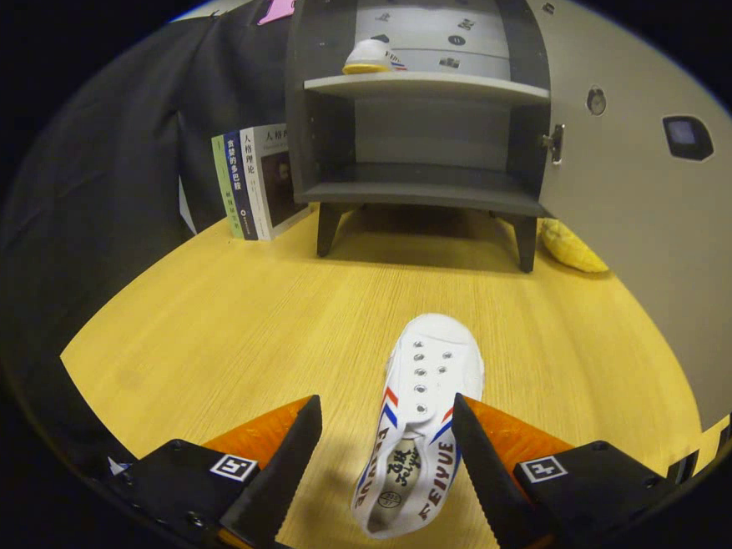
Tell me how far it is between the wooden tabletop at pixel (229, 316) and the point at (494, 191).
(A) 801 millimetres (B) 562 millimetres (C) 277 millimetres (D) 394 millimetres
(D)
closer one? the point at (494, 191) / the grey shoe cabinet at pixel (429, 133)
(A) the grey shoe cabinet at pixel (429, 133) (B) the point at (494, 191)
(B)
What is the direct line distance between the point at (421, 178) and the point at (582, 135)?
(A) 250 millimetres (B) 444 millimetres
(A)
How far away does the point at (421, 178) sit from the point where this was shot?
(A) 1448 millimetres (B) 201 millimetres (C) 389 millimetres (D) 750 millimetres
(C)
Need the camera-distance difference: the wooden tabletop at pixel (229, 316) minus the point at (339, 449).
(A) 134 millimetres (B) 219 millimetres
(A)
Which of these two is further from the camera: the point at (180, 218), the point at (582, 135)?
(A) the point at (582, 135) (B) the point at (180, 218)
(B)
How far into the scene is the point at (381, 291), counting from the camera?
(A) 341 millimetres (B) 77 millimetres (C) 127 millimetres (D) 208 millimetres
(A)
